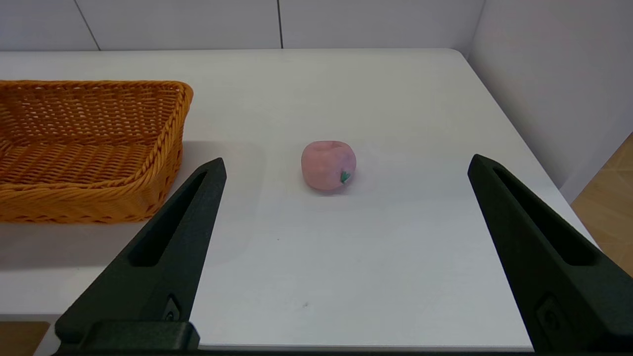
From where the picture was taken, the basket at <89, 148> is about 452 mm away.
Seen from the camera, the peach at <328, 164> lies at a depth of 360 mm.
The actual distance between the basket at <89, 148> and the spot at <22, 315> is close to 239 mm.
